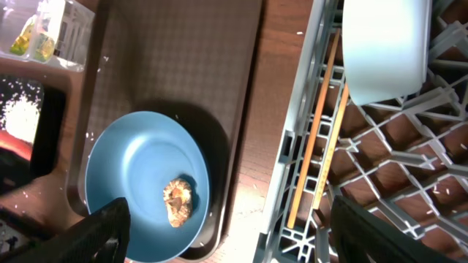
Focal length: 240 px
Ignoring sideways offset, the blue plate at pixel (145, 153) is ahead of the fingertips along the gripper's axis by 246 millimeters.
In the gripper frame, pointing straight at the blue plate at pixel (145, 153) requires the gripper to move down.
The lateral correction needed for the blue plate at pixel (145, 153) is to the left.
